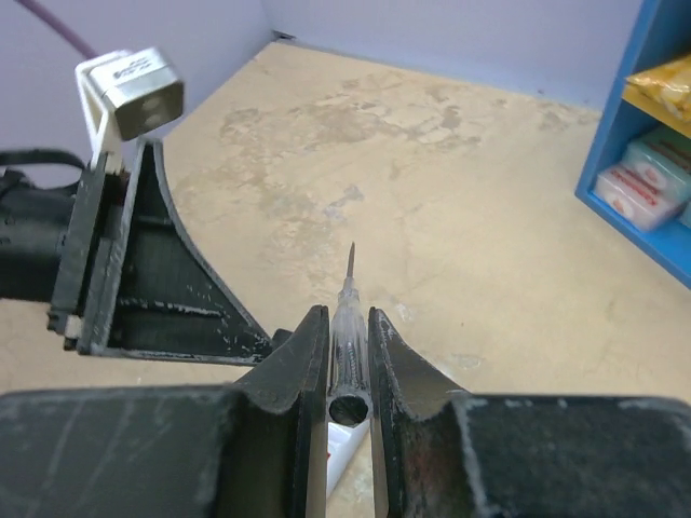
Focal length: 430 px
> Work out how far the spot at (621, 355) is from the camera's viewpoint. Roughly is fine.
about 36 centimetres
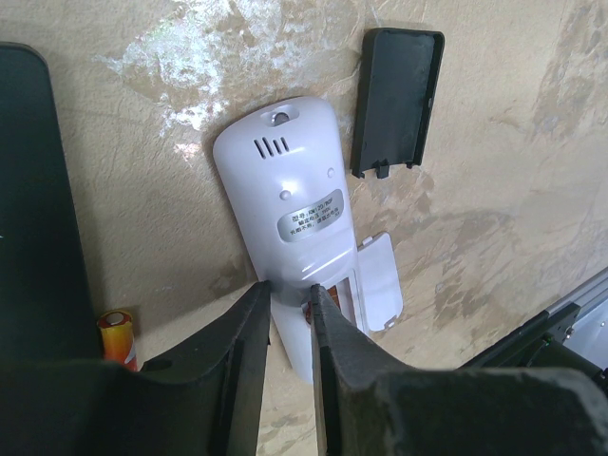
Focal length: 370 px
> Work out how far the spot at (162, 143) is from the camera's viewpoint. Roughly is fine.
about 11 centimetres
